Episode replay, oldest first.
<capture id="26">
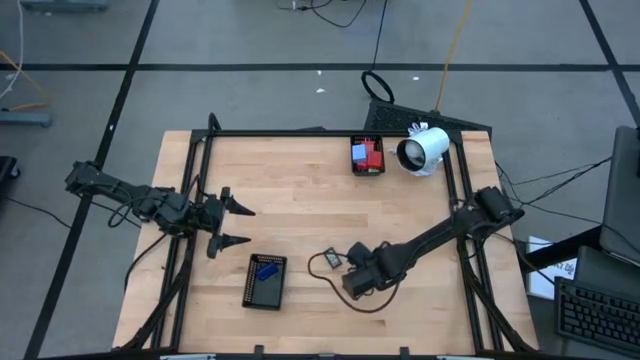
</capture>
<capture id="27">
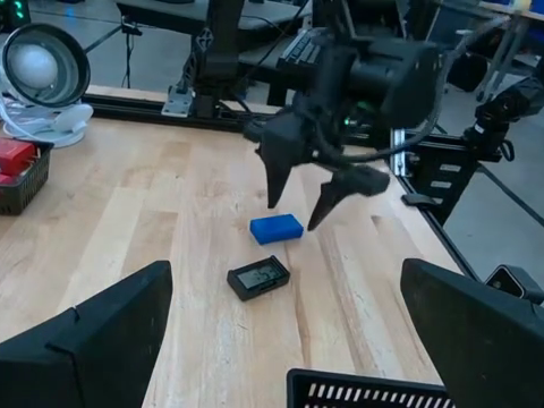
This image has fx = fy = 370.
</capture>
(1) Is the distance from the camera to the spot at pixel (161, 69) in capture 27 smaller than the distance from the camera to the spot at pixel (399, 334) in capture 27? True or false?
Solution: false
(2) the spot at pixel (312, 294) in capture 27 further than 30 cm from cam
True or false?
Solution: true
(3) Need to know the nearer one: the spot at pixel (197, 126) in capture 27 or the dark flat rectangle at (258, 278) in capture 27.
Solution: Closer: the dark flat rectangle at (258, 278) in capture 27
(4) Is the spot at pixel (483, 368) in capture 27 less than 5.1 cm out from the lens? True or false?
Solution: false
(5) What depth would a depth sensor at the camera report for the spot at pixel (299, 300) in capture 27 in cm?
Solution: Roughly 39.3 cm from the viewpoint.
